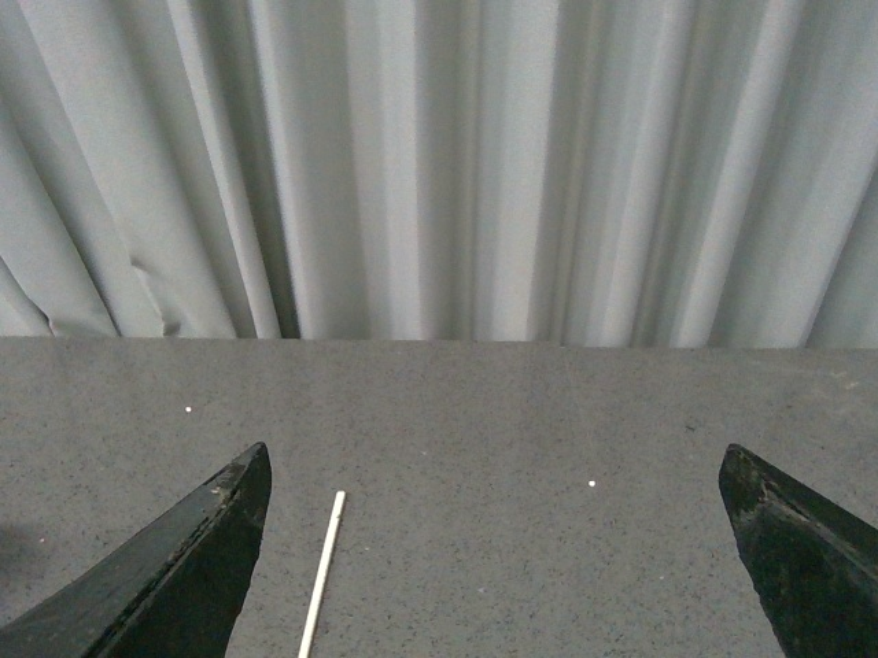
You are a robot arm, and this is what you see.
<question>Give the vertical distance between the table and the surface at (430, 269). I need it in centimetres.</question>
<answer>9.0 centimetres</answer>
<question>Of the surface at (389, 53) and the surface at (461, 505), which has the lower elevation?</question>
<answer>The surface at (461, 505)</answer>
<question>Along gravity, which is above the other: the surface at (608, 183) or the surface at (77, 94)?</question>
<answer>The surface at (77, 94)</answer>
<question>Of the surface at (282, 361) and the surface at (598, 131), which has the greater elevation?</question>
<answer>The surface at (598, 131)</answer>
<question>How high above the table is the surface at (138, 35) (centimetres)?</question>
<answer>34.2 centimetres</answer>
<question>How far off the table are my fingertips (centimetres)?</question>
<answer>28.9 centimetres</answer>
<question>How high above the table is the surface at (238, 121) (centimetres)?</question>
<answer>25.9 centimetres</answer>
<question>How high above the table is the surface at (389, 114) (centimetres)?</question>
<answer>26.6 centimetres</answer>
